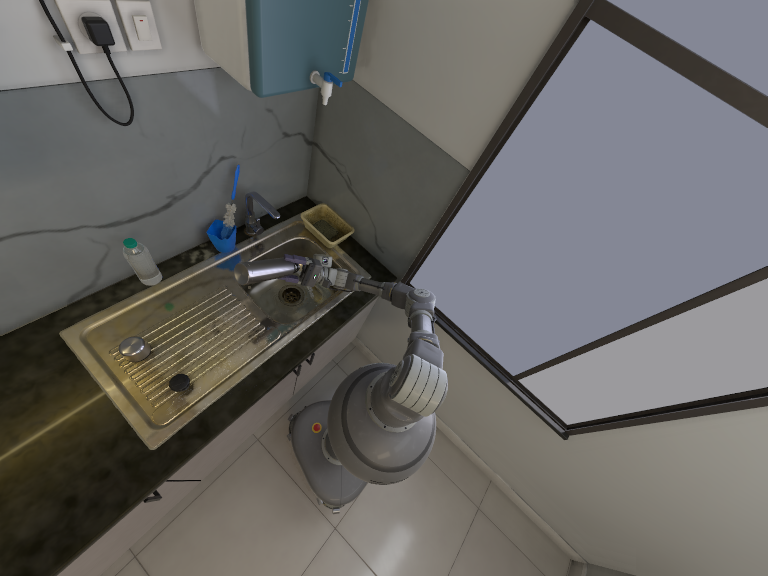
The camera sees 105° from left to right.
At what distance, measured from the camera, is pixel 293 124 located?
3.606ft

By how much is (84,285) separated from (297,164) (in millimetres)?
842

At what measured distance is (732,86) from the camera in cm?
50.7

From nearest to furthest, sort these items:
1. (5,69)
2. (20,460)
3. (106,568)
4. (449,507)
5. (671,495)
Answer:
(5,69), (20,460), (671,495), (106,568), (449,507)

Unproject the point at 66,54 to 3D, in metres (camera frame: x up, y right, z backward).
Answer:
(0.449, -0.610, -0.567)

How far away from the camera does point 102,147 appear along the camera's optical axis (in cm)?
70.8

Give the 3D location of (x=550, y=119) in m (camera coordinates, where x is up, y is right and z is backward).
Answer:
(0.400, 0.395, -0.701)

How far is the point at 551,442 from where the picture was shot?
4.342 ft

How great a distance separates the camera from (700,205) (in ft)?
2.034

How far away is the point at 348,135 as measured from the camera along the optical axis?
1.102 meters

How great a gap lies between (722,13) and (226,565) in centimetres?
227.3

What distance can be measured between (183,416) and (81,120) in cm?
77.5

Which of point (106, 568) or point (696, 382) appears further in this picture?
point (106, 568)

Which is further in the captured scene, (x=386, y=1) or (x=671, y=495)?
(x=671, y=495)

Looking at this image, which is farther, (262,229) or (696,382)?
(262,229)

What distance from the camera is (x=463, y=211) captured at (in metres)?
0.978

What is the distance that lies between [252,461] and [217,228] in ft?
3.967

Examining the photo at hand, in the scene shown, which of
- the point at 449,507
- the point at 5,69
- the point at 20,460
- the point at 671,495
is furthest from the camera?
the point at 449,507

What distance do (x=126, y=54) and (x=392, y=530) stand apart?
2.110m

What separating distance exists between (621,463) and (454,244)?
1.060 meters

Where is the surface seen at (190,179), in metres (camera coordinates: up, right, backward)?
(0.345, -0.616, -0.939)

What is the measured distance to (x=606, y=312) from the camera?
86.2 cm

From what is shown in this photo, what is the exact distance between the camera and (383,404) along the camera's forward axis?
72.2 centimetres
